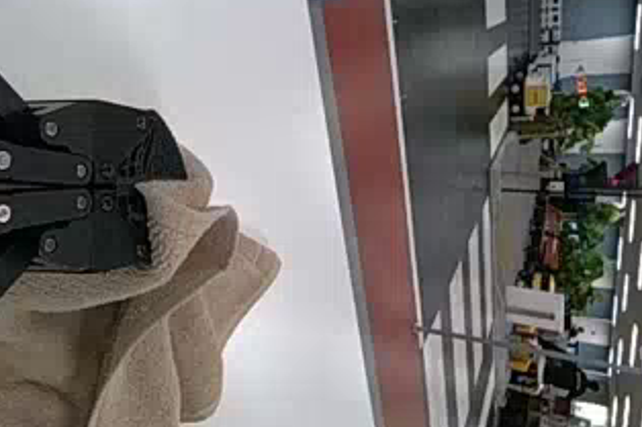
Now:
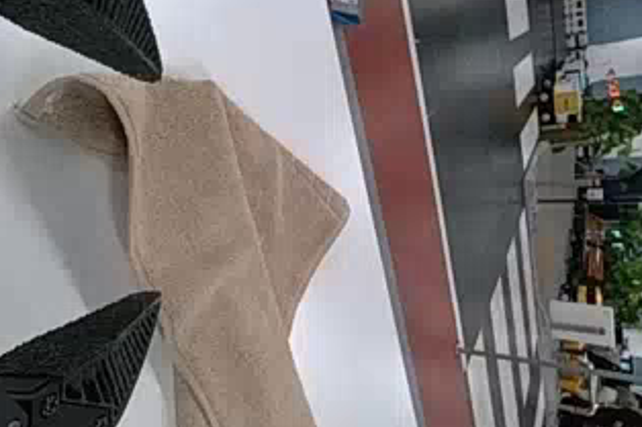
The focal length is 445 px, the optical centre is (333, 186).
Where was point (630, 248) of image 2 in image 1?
[585, 240]
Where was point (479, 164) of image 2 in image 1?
[448, 150]
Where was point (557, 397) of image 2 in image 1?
[506, 376]
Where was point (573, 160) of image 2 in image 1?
[538, 152]
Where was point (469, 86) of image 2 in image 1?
[443, 72]
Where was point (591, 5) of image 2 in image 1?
[567, 1]
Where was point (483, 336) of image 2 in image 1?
[441, 316]
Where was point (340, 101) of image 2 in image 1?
[310, 69]
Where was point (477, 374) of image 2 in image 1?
[433, 351]
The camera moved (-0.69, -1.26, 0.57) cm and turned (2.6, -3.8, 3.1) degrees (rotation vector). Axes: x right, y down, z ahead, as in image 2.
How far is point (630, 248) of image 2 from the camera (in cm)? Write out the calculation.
Same point in image 1: (585, 240)
Lens distortion: small
Without the rotation = (585, 240) rotated by (-2.6, 3.8, -3.1) degrees = (631, 248)
Parallax in x = 631 - 630 = 1 px, too small to triangulate
Estimated depth ≈ 1031.4 cm
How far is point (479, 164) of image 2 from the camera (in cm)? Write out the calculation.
Same point in image 1: (448, 150)
Lens distortion: small
Without the rotation = (448, 150) rotated by (-2.6, 3.8, -3.1) degrees = (478, 163)
Parallax in x = 478 - 479 = -1 px, too small to triangulate
Estimated depth ≈ 431.2 cm
